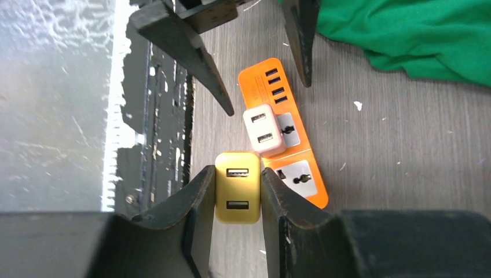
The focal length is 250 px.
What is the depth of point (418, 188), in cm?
23.1
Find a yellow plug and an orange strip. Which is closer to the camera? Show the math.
Yellow plug: at (237, 164), depth ~ 13.7 cm
Orange strip: at (263, 81), depth ~ 25.8 cm
Compare the depths: 13.7 < 25.8
Closer to the camera: yellow plug
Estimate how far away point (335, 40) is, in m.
0.256
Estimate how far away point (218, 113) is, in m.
0.305
